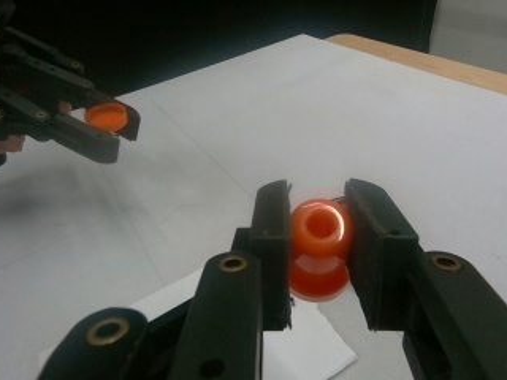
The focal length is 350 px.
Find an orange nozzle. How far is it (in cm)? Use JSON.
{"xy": [106, 114], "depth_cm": 23.9}
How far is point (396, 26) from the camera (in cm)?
138.4
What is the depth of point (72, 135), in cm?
22.1
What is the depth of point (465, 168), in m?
0.285
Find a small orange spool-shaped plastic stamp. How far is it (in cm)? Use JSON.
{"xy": [322, 227], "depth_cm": 9.4}
